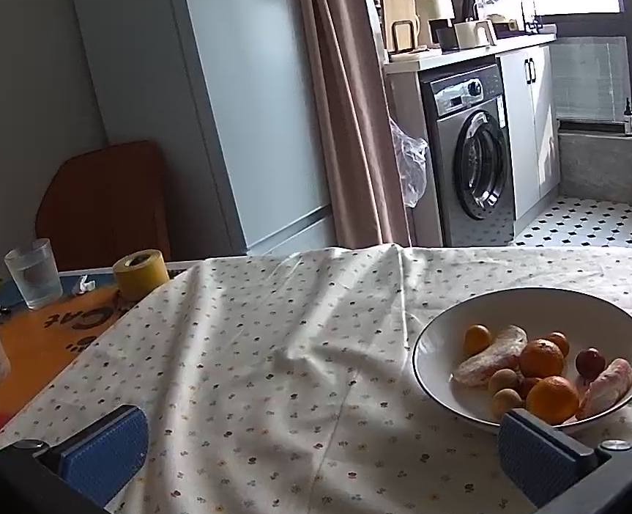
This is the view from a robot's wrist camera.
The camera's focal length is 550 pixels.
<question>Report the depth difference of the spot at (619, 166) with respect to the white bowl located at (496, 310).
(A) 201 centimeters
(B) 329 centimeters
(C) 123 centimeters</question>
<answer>A</answer>
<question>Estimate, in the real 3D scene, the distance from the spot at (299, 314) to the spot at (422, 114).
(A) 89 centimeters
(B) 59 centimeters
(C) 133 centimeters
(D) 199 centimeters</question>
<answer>C</answer>
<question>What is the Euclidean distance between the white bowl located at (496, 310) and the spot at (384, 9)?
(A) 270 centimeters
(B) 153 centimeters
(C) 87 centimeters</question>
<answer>B</answer>
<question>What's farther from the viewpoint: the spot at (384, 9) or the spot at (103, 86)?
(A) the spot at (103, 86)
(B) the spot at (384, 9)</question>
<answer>B</answer>
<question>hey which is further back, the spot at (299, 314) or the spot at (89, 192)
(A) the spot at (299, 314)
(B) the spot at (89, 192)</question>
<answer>B</answer>
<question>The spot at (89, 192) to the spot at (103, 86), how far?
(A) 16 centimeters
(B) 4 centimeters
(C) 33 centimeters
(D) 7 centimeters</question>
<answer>C</answer>
